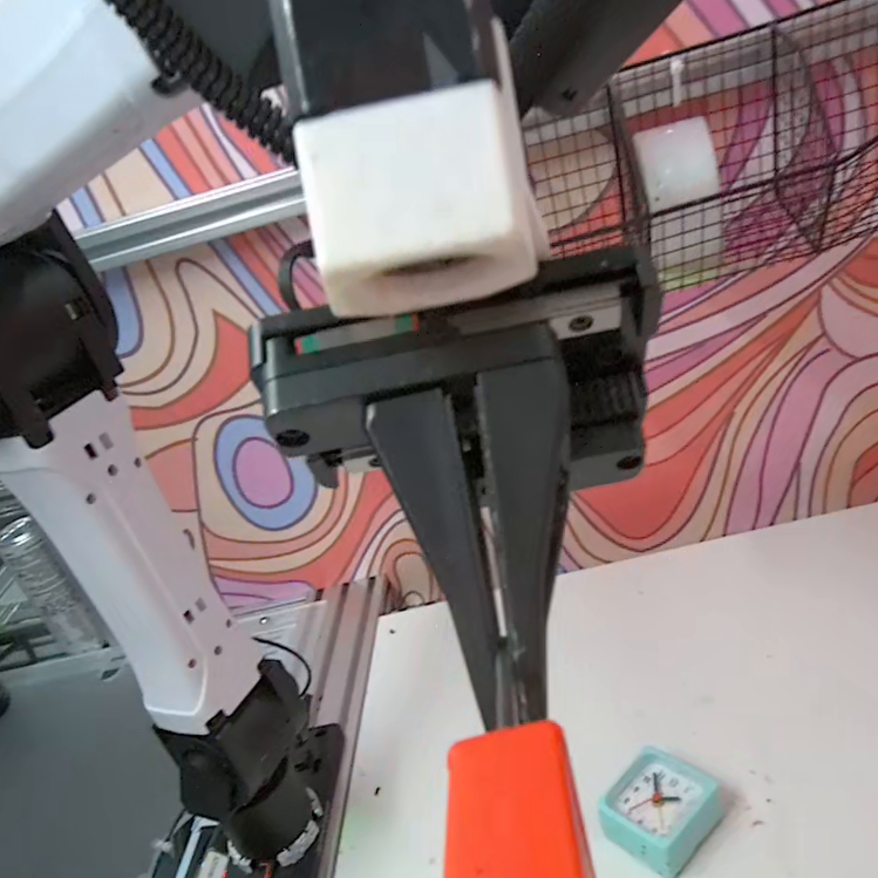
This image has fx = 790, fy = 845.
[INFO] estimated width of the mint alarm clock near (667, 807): 6.3 cm
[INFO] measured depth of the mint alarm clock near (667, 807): 50.5 cm
